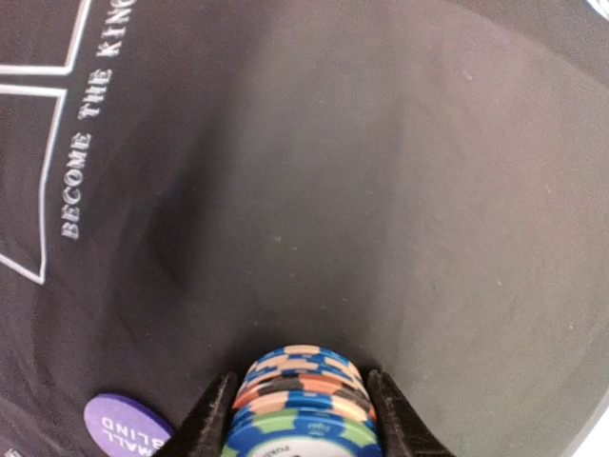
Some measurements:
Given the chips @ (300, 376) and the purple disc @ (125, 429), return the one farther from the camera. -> The more distant is the purple disc.
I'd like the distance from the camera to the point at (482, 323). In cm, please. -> About 8.8 cm from the camera.
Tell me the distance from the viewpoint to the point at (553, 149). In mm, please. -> I'd estimate 78 mm.
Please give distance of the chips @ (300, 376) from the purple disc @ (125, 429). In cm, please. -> Straight line: 9.0 cm.
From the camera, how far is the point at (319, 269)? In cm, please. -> About 8.8 cm.
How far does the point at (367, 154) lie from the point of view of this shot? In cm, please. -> The depth is 8.2 cm.
